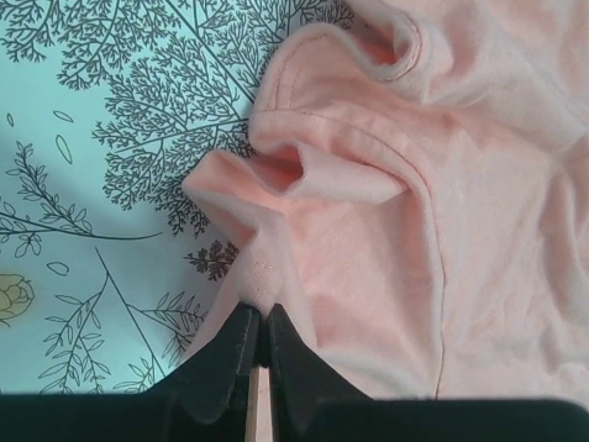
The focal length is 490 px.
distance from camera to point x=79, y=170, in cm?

14.8 cm.

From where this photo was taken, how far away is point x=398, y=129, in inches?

7.4 in.

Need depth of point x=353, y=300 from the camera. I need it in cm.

21.5 cm.

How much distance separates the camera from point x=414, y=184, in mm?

195 mm.

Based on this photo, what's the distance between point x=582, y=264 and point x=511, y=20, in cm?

15.5 cm.

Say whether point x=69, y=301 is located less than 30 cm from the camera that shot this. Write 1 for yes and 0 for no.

1

